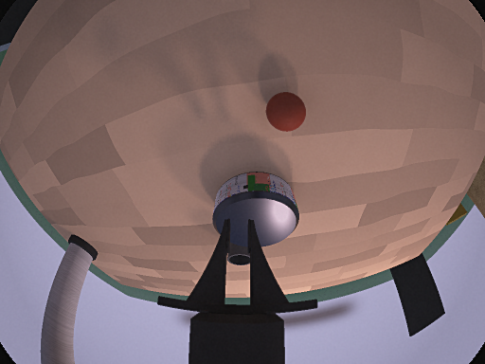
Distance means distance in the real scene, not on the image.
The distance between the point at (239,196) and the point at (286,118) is 7.2 cm.
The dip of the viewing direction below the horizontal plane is 51 deg.
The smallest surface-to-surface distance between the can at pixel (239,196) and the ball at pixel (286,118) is 4.8 cm.
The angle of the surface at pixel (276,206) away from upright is 88 deg.
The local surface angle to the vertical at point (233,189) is 0 deg.
